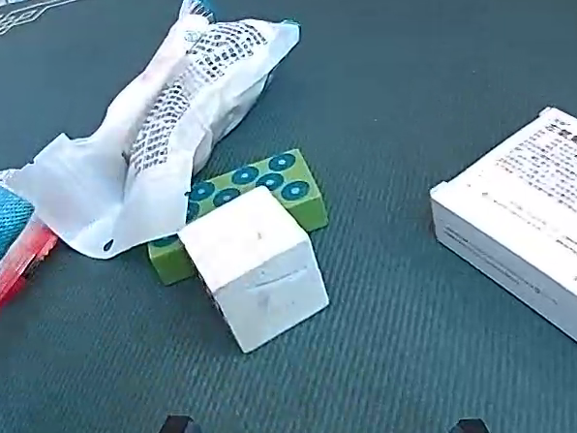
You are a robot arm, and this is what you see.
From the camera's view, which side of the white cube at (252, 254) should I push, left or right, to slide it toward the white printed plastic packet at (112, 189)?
Right.
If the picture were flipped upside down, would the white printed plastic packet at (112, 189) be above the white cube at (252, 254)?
No.
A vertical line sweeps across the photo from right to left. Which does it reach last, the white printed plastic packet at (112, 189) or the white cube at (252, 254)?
The white printed plastic packet.
